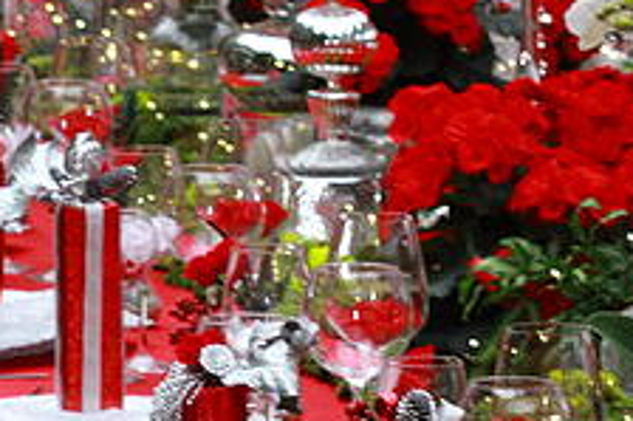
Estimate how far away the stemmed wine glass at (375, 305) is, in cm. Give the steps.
Edges: (374, 213), (359, 398)
Actual size ≈ 13.8 cm
Size in pixels = √((374 - 359)² + (398 - 213)²) = 186 px
Focal length ≈ 7200 px
Depth = focal length × actual size / size in pixels = 7200 × 13.8 / 186 = 534.2 cm
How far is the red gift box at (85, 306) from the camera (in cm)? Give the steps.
Edges: (91, 200), (90, 413)
Actual size ≈ 17.6 cm
Size in pixels = √((91 - 90)² + (413 - 200)²) = 213 px
Depth = focal length × actual size / size in pixels = 7200 × 17.6 / 213 = 594.9 cm
